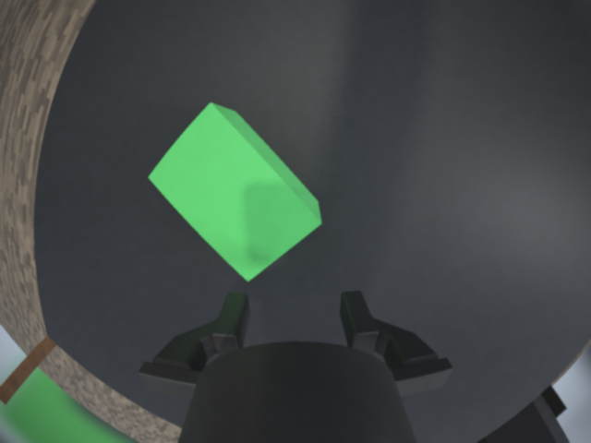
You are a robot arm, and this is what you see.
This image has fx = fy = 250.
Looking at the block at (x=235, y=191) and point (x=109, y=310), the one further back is point (x=109, y=310).
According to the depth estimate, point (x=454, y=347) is eight inches from the camera.
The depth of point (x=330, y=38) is five inches.
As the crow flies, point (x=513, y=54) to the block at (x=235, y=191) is nine inches.
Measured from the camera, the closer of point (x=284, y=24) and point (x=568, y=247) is point (x=284, y=24).
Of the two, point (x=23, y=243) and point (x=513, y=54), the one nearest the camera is point (x=513, y=54).
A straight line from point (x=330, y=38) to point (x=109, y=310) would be thirteen inches long.
